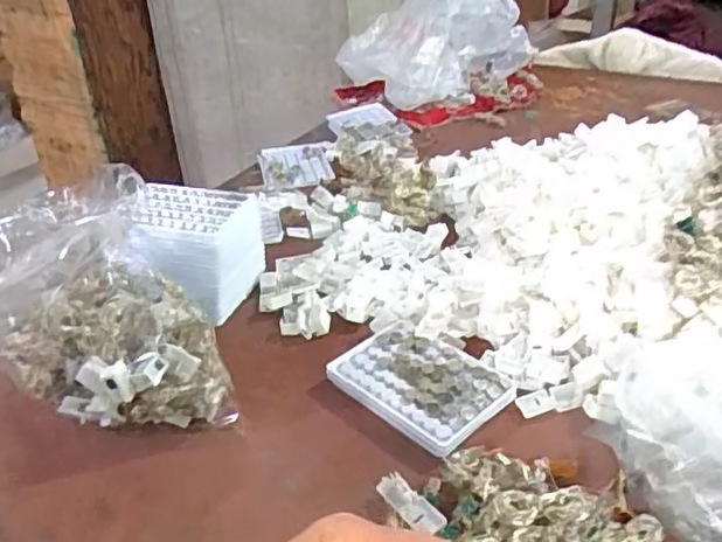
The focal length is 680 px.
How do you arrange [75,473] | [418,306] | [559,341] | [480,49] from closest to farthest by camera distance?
[75,473] → [559,341] → [418,306] → [480,49]

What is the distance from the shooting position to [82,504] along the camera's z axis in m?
0.483

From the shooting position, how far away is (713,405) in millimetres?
483

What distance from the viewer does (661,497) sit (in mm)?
463

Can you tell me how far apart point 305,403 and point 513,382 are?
0.562ft

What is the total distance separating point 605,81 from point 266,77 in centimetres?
62.4

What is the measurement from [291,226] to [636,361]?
0.440 meters

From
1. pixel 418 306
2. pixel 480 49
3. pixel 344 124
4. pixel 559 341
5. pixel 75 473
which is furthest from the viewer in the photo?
pixel 480 49

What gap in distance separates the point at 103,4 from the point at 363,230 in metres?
0.876

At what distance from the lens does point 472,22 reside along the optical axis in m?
1.140

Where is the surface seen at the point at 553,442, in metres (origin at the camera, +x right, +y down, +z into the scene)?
(0.147, 0.131, 0.521)

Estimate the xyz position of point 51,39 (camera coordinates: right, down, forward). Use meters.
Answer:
(-0.580, -0.436, 1.282)

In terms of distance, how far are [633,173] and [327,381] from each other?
40.0 cm

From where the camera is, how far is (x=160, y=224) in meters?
0.639

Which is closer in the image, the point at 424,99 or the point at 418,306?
the point at 418,306

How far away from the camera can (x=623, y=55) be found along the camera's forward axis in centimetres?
127.8

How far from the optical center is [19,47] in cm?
132.6

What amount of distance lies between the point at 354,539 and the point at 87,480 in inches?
13.40

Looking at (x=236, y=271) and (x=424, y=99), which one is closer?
(x=236, y=271)

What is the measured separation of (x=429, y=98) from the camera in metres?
1.102

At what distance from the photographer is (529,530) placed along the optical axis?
0.409 meters

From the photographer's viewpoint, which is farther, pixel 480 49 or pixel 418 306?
pixel 480 49

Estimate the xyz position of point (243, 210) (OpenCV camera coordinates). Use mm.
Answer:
(-113, -58, 657)
